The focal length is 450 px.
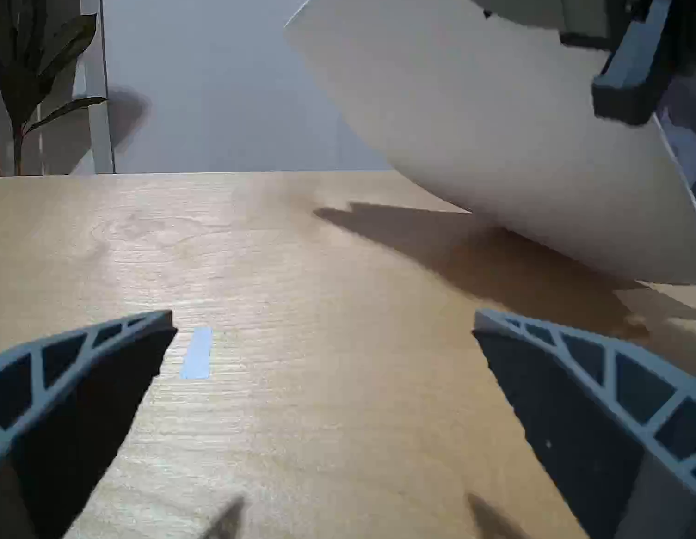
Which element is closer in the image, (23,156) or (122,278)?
(122,278)

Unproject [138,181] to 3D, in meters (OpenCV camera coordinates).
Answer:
(-0.249, -0.099, 0.508)

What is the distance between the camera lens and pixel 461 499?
0.580ft

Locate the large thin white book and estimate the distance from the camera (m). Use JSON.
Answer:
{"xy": [474, 94], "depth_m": 0.269}

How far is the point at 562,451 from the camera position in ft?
0.289

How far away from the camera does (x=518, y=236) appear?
407 mm

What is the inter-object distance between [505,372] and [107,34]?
158.1cm

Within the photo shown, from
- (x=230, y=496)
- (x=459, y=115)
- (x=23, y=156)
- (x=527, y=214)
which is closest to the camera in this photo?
(x=230, y=496)

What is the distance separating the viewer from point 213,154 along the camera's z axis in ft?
4.890

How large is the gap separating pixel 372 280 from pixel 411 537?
0.602 feet

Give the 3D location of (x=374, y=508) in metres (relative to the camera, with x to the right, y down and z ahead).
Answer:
(0.010, 0.090, 0.173)

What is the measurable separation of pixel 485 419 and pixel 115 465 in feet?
0.526

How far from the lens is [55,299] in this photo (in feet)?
0.919

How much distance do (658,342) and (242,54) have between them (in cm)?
142.6

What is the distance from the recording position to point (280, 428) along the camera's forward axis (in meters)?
0.205

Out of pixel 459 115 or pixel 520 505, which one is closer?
pixel 520 505

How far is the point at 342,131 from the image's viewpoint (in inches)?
59.12

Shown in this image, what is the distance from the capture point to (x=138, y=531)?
15.5 centimetres
